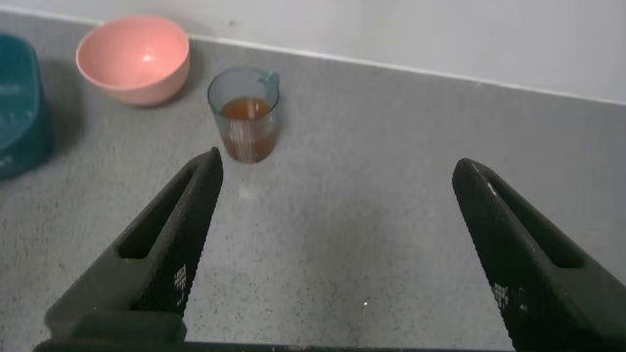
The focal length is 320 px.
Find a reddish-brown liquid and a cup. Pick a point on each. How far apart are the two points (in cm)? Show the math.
Reddish-brown liquid: at (250, 135), depth ≈ 39.5 cm
Cup: at (242, 94), depth ≈ 41.7 cm
Gap across the image ≈ 6.0 cm
Depth gap = 41.7 - 39.5 = 2.2 cm
Distance = √(gap across the image² + depth gap²) = √(6.0² + 2.2²) = 6.4 cm
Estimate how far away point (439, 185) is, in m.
0.470
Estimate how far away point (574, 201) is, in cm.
48.1
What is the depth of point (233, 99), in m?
0.416
